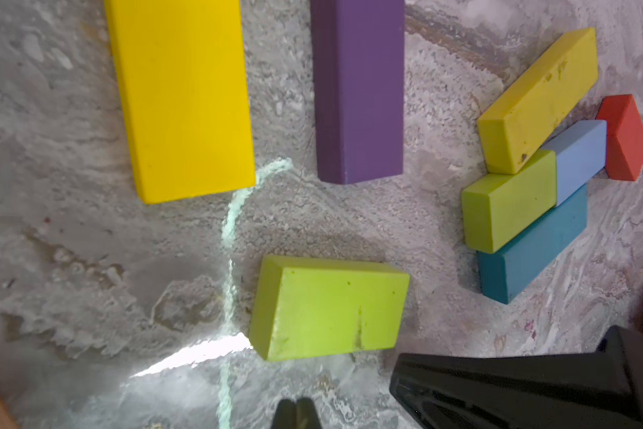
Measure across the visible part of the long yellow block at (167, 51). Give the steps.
Real size ≈ 3.1 cm
Edges: (114, 60), (242, 40)
Size in pixels = √((242 - 114)² + (60 - 40)²) = 130 px
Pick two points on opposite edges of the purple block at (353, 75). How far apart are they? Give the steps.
Real size ≈ 3.1 cm
Edges: (313, 75), (403, 75)
Size in pixels = 403 - 313 = 90 px
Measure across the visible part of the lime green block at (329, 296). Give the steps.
Real size ≈ 3.1 cm
Edges: (325, 355), (332, 259)
Size in pixels = √((332 - 325)² + (355 - 259)²) = 96 px
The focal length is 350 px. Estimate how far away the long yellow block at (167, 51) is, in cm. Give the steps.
Distance from the camera = focal length · real size / size in pixels = 350 · 3.1 / 130 = 8.3 cm
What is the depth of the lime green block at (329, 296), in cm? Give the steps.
Distance from the camera = focal length · real size / size in pixels = 350 · 3.1 / 96 = 11.3 cm
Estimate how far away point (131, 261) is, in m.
0.098
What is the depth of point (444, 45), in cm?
14.8
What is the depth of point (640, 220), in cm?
31.5
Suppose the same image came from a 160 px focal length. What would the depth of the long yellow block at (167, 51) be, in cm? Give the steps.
Distance from the camera = focal length · real size / size in pixels = 160 · 3.1 / 130 = 3.8 cm
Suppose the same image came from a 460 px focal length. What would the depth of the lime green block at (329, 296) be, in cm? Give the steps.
Distance from the camera = focal length · real size / size in pixels = 460 · 3.1 / 96 = 14.9 cm
